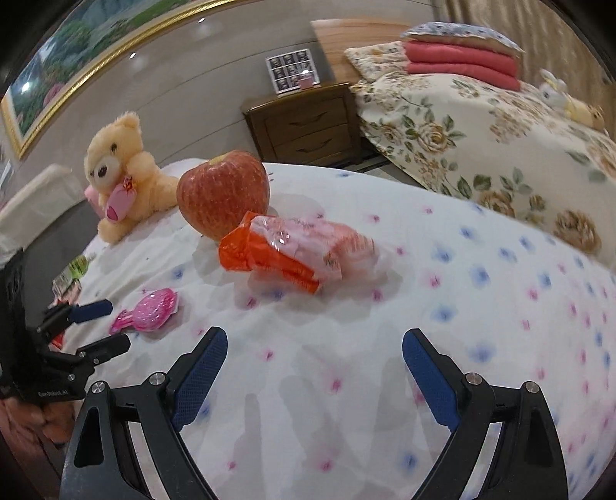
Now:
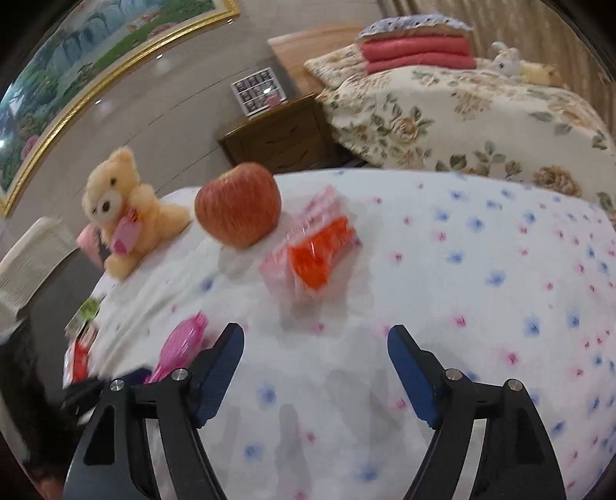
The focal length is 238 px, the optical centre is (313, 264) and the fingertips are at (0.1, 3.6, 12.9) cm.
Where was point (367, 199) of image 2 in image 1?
[364, 215]
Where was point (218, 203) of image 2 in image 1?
[195, 193]
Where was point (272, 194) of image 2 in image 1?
[257, 191]
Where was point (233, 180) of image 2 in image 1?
[214, 171]
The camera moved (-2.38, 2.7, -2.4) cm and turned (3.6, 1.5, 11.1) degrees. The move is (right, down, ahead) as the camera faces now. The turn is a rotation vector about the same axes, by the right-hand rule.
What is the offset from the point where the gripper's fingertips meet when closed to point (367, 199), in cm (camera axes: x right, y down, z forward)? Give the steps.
In image 1: (364, 215)
Lens distortion: small
Corrected for the turn = (364, 215) rotated by (-3.6, -1.5, -11.1) degrees = (348, 222)
Shift in y = 222 - 199 = 23 px
Pixels from centre = 222 - 264 = -42 px
Depth = (focal length * move down - pixels from centre * move ahead) / shift = (238 * 2.7 - (-42) * (-2.4)) / 23 = (642.6 - 100.8) / 23 = 541.8 / 23 = 23.6 cm
Right of the camera: about 5.7 cm
Down from the camera: about -6.7 cm
Offset = (right, down, depth) - fingertips = (5.7, -6.7, 23.6) - (0.1, 3.6, 12.9) = (5.6, -10.3, 10.7) cm
Between the fingers? no
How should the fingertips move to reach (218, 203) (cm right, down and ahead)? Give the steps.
In image 1: (195, 193)
Lens distortion: too large to triangulate
Estimated depth: about 19.3 cm
Right of the camera: about -8.3 cm
Down from the camera: about -5.4 cm
Offset = (right, down, depth) - fingertips = (-8.3, -5.4, 19.3) - (0.1, 3.6, 12.9) = (-8.4, -9.0, 6.4) cm
Between the fingers? no
